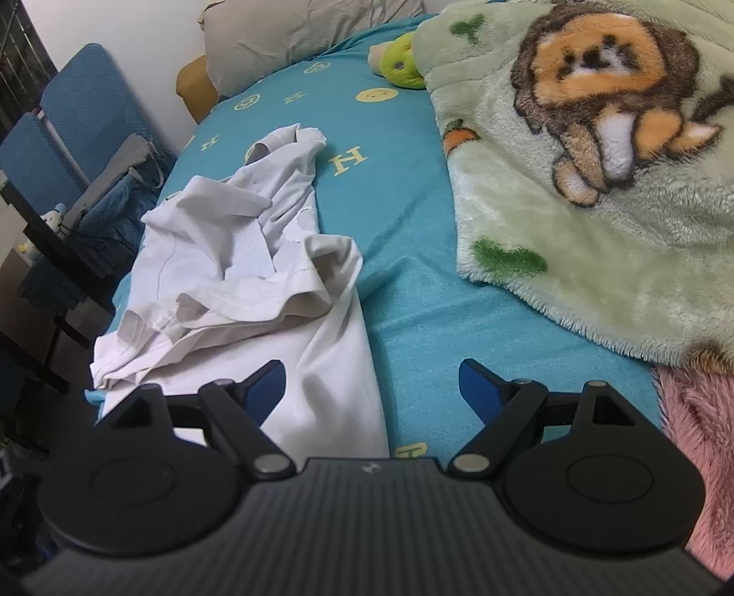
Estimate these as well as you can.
How far is the lion blanket near (596, 184) from where the picture was taken (centimetres)? Approximately 18.5 centimeters
How far is pixel (594, 99) from where the picture was taken (centimetres)? Approximately 16.2 centimeters
How far is pixel (377, 149) from where the picture was taken (centimetres)? Approximately 37.5 centimeters
How far is pixel (396, 356) from where the picture was taken (centimetres)? Approximately 20.8 centimeters
How far is pixel (659, 292) from where the picture was taken (centimetres)? Approximately 14.2 centimeters
How far is pixel (626, 362) from where the picture was taken (centimetres)? Approximately 16.0 centimeters
